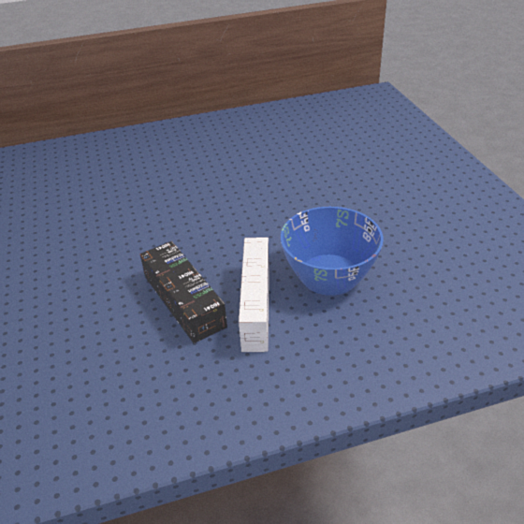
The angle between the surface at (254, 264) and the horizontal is 0 deg.
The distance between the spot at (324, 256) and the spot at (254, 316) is 0.15 meters.
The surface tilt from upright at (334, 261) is 90 deg.
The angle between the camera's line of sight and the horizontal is 41 deg.
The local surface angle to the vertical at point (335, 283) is 22 deg.
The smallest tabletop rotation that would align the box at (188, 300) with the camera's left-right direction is 58 deg.
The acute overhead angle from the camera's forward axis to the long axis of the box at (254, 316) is 3 deg.
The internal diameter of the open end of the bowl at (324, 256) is 0.10 meters.
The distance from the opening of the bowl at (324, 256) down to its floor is 0.05 meters.
